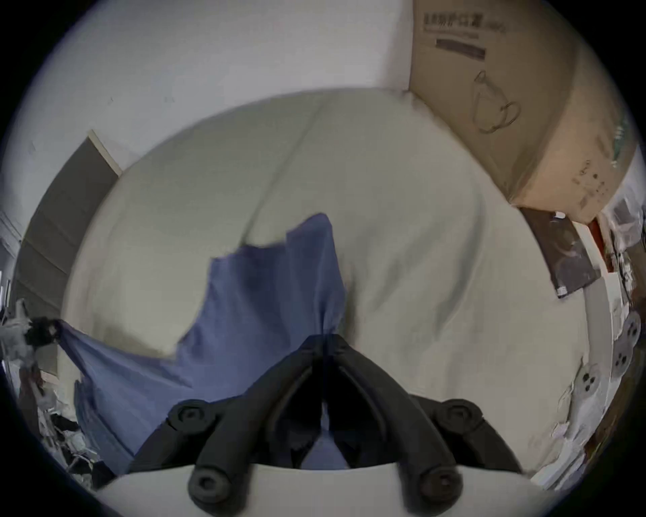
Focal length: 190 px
The photo places point (x=374, y=157) at a depth of twenty-five centimetres.
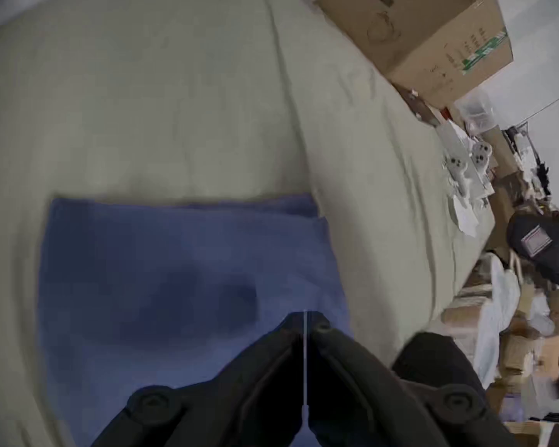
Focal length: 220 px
The photo places point (x=223, y=192) at a depth of nineteen centimetres.
